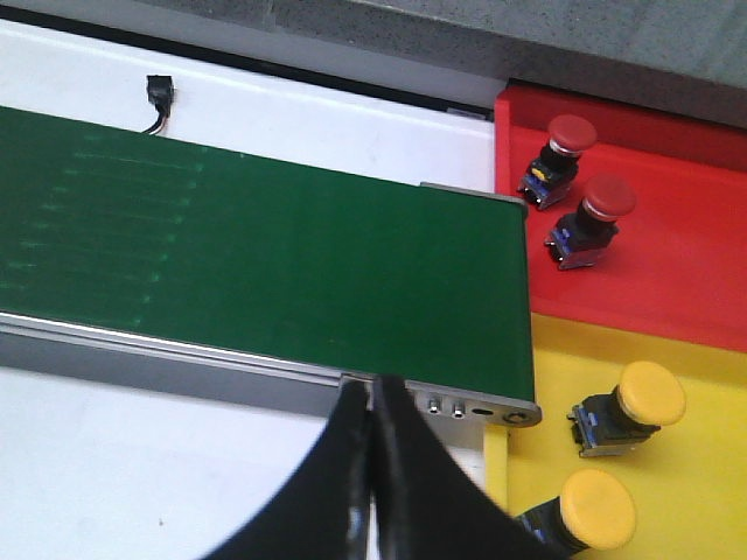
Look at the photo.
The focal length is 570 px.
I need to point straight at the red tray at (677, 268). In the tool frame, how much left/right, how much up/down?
24.8 centimeters to the right, 9.8 centimeters down

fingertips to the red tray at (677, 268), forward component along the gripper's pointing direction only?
approximately 35.1 centimeters

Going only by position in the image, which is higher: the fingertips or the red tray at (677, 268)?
the red tray at (677, 268)

